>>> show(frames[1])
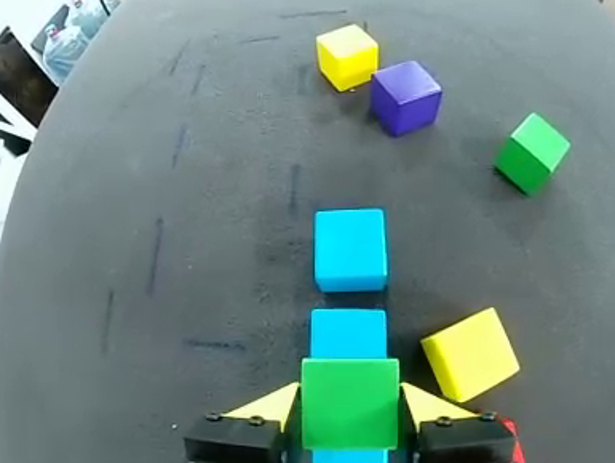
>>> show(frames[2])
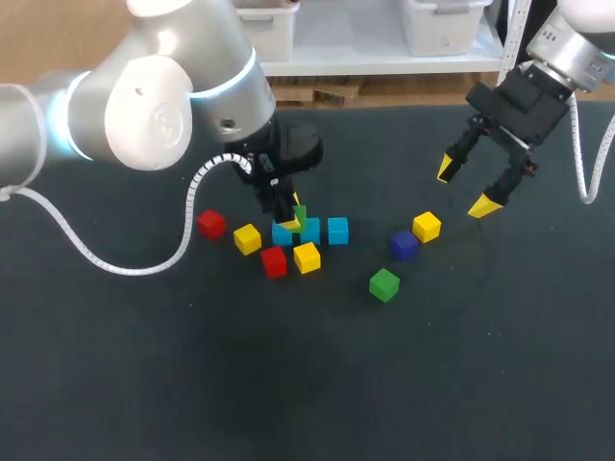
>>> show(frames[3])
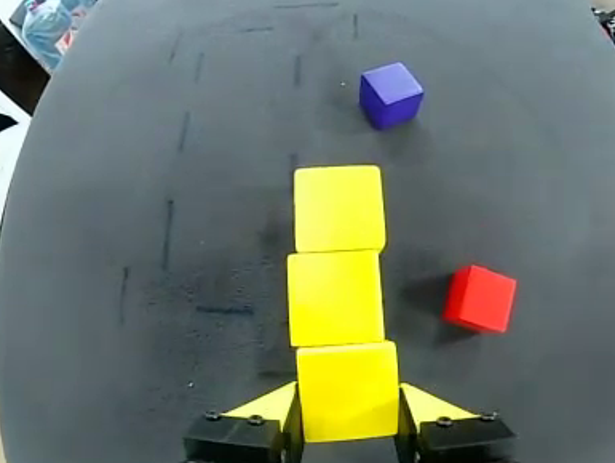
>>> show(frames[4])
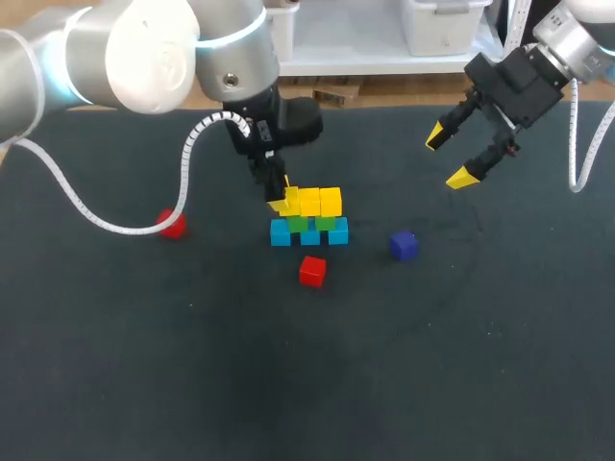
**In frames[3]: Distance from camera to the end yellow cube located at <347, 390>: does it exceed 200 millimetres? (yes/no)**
no

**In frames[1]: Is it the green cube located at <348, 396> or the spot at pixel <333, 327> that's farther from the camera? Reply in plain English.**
The spot at pixel <333, 327> is deeper.

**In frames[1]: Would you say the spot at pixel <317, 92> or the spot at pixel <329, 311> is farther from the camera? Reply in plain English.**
I'd go with the spot at pixel <317, 92>.

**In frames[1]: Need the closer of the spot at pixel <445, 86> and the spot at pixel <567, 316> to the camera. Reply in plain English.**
The closer one is the spot at pixel <567, 316>.

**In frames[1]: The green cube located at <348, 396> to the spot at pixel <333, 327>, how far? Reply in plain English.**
It comes to 39 millimetres.

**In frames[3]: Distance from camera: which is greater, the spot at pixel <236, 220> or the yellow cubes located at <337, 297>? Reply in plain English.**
That's the spot at pixel <236, 220>.

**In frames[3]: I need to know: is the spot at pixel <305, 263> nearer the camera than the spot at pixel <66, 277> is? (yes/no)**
yes

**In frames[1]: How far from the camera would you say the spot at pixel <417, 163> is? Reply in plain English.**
Around 185 millimetres.

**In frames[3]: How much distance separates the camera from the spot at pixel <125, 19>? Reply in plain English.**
Around 294 millimetres.

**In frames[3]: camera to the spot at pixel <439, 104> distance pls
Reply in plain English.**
I'd say 227 millimetres.

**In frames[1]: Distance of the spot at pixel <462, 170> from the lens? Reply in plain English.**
The spot at pixel <462, 170> sits about 180 millimetres away.

